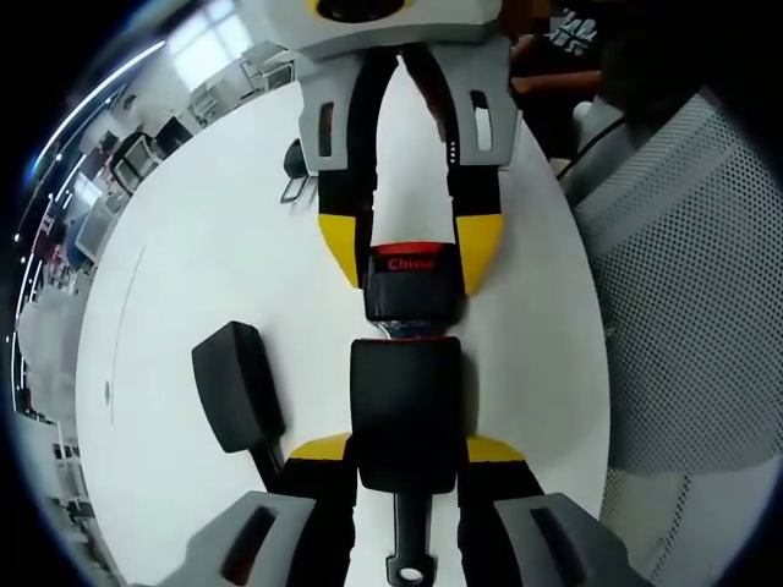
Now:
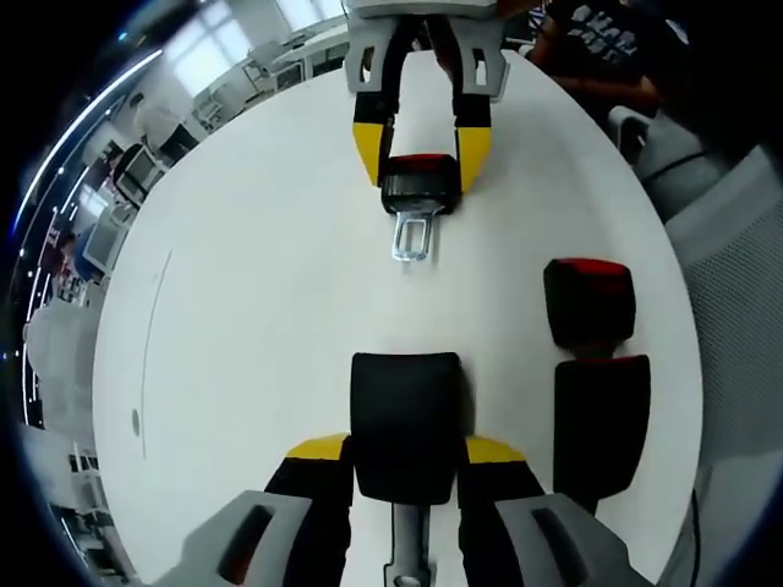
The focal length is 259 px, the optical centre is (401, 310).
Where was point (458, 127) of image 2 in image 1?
moved
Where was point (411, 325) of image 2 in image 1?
[273, 300]
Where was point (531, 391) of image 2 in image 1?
hidden
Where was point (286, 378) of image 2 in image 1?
[195, 341]
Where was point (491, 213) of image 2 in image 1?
hidden
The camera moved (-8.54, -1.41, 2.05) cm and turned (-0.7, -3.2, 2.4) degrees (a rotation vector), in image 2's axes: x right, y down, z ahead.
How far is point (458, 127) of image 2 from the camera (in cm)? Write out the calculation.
Match in image 1: it moved, so can't triangulate
Depth: about 12.7 cm
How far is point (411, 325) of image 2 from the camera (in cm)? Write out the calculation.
Match in image 1: (273, 300)
Lens distortion: too large to triangulate
Depth: about 14.8 cm
